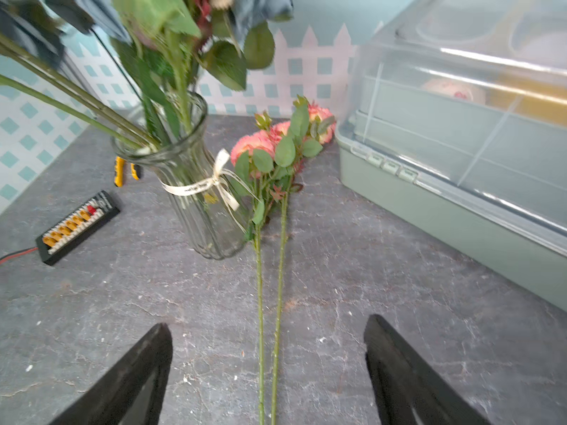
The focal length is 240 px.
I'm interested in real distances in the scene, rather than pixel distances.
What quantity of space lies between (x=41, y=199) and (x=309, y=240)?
610 millimetres

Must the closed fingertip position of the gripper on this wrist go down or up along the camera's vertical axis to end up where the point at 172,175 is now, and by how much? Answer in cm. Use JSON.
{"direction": "up", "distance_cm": 8.5}

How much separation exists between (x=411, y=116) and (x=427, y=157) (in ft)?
0.158

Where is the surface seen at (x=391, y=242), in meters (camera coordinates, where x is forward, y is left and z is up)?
(0.365, -0.156, -0.040)

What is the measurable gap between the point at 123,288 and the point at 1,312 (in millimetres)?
216

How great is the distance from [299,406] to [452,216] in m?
0.269

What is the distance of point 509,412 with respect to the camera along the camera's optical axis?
0.260 meters

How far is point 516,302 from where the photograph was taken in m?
0.311

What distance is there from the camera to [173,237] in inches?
16.04

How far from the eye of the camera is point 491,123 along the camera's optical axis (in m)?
0.228

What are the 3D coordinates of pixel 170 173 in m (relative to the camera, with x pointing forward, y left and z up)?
(0.240, 0.119, 0.039)

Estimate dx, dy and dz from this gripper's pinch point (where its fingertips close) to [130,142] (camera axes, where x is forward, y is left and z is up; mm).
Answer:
(119, 140, 110)

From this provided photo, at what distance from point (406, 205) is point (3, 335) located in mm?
637

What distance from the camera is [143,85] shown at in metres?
0.186

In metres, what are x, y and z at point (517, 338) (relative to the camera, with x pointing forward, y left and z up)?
(0.292, -0.258, -0.130)

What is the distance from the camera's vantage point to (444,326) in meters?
0.303

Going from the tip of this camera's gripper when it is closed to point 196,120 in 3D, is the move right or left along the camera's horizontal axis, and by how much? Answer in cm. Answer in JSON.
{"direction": "left", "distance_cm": 7.7}

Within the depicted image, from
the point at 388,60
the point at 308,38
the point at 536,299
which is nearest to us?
the point at 388,60

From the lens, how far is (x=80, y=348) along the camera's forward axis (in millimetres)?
322

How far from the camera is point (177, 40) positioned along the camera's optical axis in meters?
0.151

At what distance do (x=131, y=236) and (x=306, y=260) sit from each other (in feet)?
1.050

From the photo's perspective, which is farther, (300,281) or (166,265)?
(166,265)

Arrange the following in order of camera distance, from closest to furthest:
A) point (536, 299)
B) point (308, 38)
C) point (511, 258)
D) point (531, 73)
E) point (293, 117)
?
point (531, 73) → point (511, 258) → point (536, 299) → point (293, 117) → point (308, 38)

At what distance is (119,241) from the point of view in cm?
41.5

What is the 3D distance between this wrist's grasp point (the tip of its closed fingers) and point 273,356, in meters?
0.234

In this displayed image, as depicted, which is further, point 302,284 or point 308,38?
point 308,38

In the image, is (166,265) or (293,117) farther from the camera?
(293,117)
